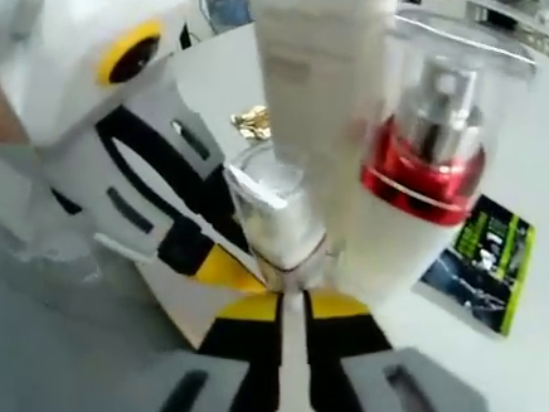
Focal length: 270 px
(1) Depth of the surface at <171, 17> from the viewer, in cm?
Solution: It's roughly 6.3 centimeters from the lens.
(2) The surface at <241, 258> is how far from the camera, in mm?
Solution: 196 millimeters, roughly.
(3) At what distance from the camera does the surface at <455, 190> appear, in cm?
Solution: 6.0 centimeters, roughly.
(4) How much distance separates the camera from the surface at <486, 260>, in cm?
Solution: The surface at <486, 260> sits about 15.5 centimeters away.
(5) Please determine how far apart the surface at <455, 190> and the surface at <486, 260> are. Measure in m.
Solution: The distance is about 0.158 meters.
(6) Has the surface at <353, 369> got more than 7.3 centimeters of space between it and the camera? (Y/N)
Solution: N
